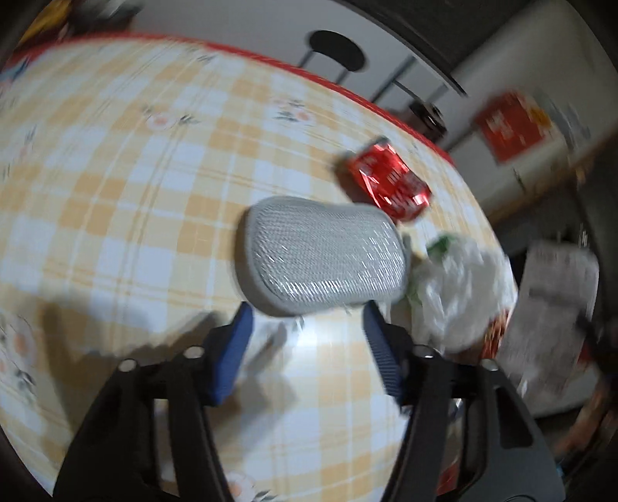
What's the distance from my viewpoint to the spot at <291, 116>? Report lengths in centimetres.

The spot at <291, 116> sits about 26.2 centimetres away.

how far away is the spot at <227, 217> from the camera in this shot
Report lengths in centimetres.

I'd say 17.0 centimetres.

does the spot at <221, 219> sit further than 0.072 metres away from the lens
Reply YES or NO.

YES

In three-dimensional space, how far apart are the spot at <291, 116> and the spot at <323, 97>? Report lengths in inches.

4.5 inches

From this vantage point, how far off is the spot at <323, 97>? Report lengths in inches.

Somewhere near 12.9 inches.

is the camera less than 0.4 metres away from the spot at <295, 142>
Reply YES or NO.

YES

